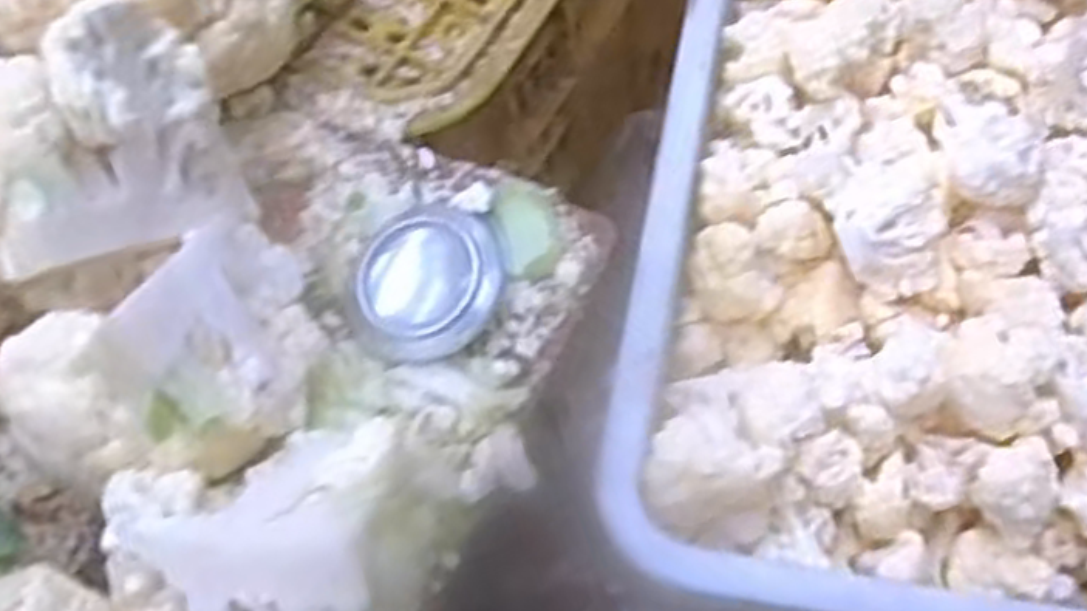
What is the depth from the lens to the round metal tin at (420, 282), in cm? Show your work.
Opposite edges: (428, 204), (427, 362)
Actual size parallel to the image plane ≈ 6.3 cm
Apparent size = √((428 − 427)² + (362 − 204)²) = 158 px
Focal length ≈ 1130 px
Distance from the camera = focal length × actual size ÷ apparent size = 1130 × 6.3 ÷ 158 = 45.1 cm
